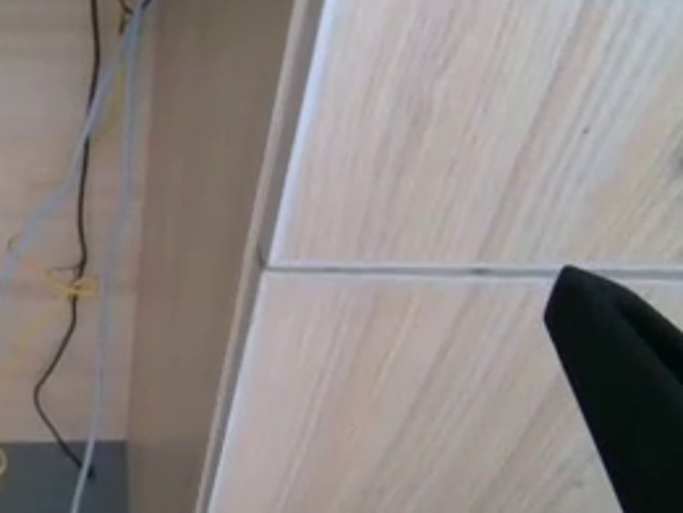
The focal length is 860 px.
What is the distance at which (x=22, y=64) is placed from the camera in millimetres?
756

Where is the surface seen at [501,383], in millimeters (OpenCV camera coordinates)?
(81, 70, 484)

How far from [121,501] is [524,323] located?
2.615 feet

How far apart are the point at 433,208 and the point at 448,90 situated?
0.206 feet

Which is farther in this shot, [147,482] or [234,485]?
[147,482]

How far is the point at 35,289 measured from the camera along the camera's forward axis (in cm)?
93.7

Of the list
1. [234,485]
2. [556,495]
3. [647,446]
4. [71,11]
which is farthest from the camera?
[71,11]

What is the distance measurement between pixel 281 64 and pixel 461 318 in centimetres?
17.8

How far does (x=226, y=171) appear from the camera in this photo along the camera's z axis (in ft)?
1.43

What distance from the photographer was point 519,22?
33.2 centimetres

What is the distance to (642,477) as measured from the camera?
0.12 meters

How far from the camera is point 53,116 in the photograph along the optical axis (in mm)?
797

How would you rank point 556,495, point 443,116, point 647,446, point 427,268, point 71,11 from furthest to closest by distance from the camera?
point 71,11 → point 556,495 → point 427,268 → point 443,116 → point 647,446

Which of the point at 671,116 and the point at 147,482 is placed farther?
the point at 147,482

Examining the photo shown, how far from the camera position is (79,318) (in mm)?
979

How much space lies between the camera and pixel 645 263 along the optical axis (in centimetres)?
45.4

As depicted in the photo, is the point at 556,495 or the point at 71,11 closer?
the point at 556,495

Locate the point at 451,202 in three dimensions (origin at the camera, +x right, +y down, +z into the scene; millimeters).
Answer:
(44, -21, 394)

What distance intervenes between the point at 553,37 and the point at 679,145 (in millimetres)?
90

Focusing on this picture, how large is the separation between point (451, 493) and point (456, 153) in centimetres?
24.7

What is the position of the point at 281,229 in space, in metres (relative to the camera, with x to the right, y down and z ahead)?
(-0.028, -0.011, 0.383)

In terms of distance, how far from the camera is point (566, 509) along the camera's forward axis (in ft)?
1.88

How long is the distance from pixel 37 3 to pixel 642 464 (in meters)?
0.72
